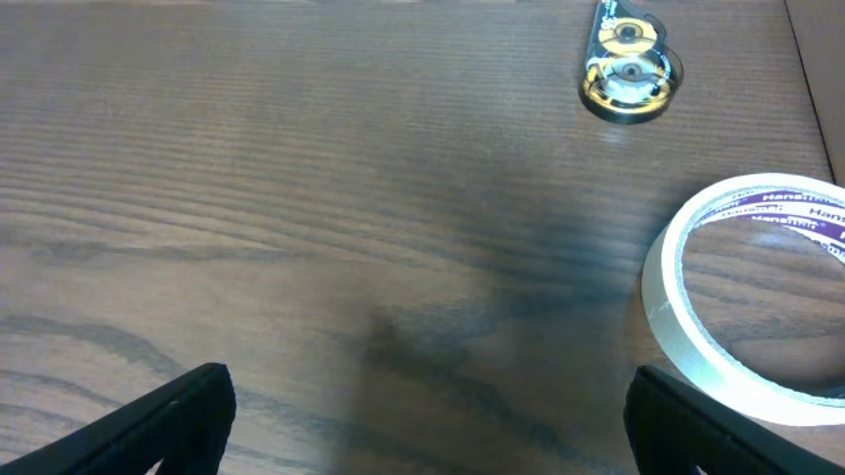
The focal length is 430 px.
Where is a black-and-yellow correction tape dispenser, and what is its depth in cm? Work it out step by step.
Location: (635, 70)
Edge pixels: (586, 53), (681, 75)
Size in pixels = √((681 − 586)² + (75 − 53)²) = 98 px
Physical size ≈ 4.8 cm
Depth = focal length × physical size / size in pixels = 430 × 4.8 / 98 = 21.1 cm
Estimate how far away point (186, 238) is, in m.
0.219
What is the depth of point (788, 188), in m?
0.164
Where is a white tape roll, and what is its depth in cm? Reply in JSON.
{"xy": [796, 202], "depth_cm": 16.8}
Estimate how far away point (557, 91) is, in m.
0.228
